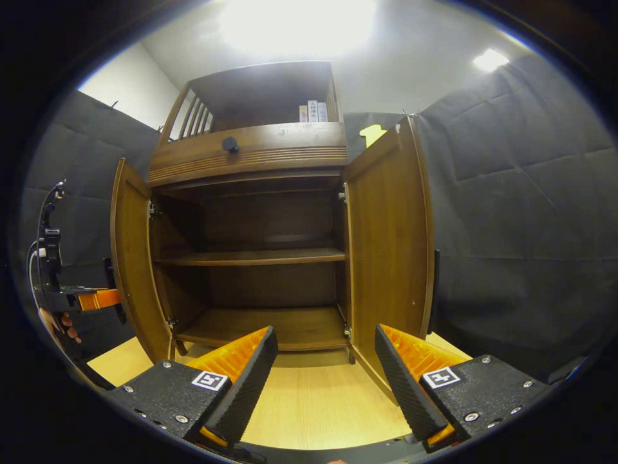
<question>closer to camera: the point at <488, 272> or the cabinet at pixel <253, 154>?
[A] the cabinet at pixel <253, 154> [B] the point at <488, 272></question>
<answer>A</answer>
<question>closer to camera: the point at <360, 377> or the point at <437, 171>?
[A] the point at <437, 171> [B] the point at <360, 377></question>
<answer>B</answer>
<question>closer to camera: the point at <324, 177> or the point at <241, 196>?
[A] the point at <241, 196> [B] the point at <324, 177></question>
<answer>B</answer>
